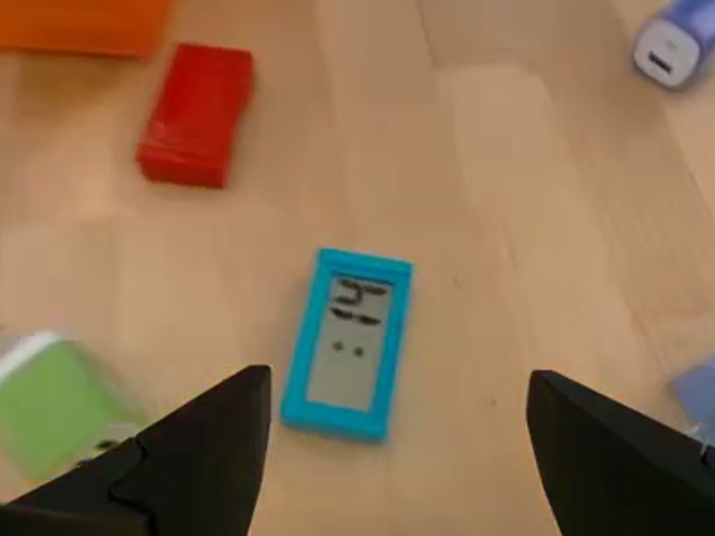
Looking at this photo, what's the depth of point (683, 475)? 2.6 inches or so.
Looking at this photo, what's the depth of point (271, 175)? 9.6 inches or so.
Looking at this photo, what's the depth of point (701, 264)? 9.0 inches or so.
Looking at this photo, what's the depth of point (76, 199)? 9.3 inches or so.
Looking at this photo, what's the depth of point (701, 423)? 7.7 inches or so.
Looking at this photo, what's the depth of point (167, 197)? 9.4 inches or so.
